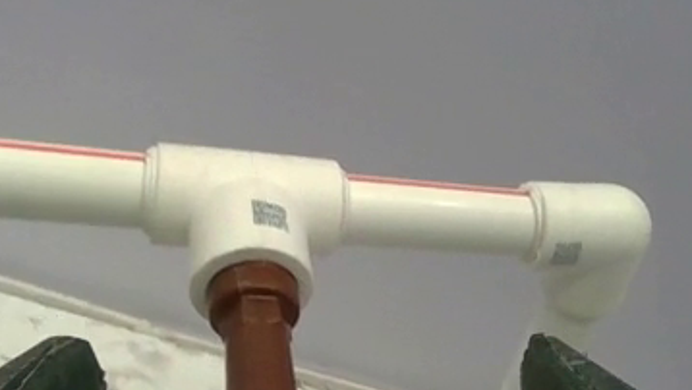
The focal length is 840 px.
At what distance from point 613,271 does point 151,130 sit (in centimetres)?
43.0

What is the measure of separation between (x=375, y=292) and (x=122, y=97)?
25.4 cm

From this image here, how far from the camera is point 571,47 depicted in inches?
22.09

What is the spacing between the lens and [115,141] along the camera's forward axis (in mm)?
660

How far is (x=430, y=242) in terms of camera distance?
289 millimetres

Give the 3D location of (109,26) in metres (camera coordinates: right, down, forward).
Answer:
(-0.170, -0.121, 0.607)

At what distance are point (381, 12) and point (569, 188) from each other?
294 millimetres

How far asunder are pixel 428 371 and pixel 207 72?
321mm

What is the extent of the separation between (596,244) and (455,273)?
0.37 metres

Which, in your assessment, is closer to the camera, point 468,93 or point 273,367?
point 273,367

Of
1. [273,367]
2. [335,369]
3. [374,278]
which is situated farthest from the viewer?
[335,369]

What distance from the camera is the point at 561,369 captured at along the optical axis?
4.78 inches

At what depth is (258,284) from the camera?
23.8cm

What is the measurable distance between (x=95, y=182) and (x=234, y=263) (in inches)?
2.06

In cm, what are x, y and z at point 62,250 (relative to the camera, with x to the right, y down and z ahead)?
(-24.9, 4.9, 73.0)

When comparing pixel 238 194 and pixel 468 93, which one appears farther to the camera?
pixel 468 93

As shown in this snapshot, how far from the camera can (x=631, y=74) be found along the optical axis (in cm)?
56.5

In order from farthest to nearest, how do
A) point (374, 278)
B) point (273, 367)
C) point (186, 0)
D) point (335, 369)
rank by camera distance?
1. point (335, 369)
2. point (374, 278)
3. point (186, 0)
4. point (273, 367)

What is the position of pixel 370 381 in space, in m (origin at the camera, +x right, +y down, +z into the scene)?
(0.021, 0.168, 0.748)

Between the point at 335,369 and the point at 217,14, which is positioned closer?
the point at 217,14

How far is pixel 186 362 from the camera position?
2.379ft

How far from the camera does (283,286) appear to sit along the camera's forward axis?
241 millimetres

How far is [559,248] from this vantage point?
0.30 meters
